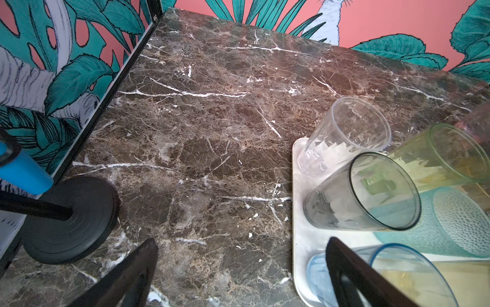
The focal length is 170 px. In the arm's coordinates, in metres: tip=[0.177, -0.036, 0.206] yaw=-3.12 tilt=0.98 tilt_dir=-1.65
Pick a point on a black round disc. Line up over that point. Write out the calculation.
Black round disc: at (57, 242)
Spot straight below the gripper: (220, 249)
Error right in the picture ≈ -0.221 m
Error up in the picture ≈ 0.007 m
Picture right, in the arm's axes = (cos(yaw), sin(yaw)) = (cos(-3.12), sin(-3.12)) = (-1.000, -0.022)
Picture up, in the arm's axes = (-sin(yaw), cos(yaw)) = (0.022, -1.000)
Move = error right × picture right + error up × picture up = -0.221 × (-1.000, -0.022) + 0.007 × (0.022, -1.000) = (0.221, -0.002) m
New position = tip + move = (0.177, -0.036) + (0.221, -0.002) = (0.398, -0.038) m
Length of the move = √(0.221² + (-0.002)²) = 0.221 m
Lined up before the move (within 0.02 m)? 0.221 ≥ 0.02, so no
